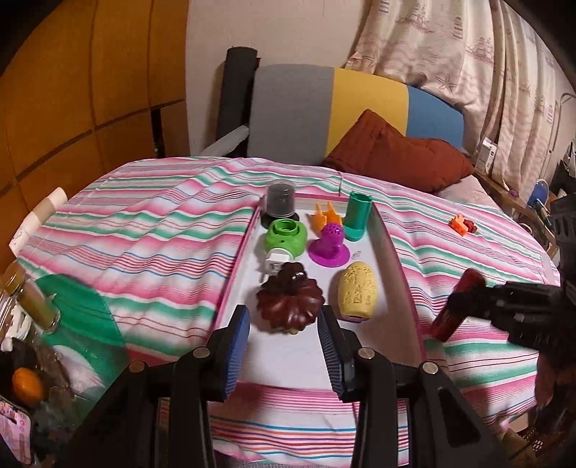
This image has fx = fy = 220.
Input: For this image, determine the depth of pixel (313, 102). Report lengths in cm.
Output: Around 83.9cm
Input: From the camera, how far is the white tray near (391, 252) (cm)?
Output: Around 26.5cm
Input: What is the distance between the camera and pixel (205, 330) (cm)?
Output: Around 19.1cm
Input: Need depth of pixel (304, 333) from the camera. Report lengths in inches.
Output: Around 8.1in
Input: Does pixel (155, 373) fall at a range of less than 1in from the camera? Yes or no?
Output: No
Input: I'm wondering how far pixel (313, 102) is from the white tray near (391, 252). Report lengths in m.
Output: Around 0.893m
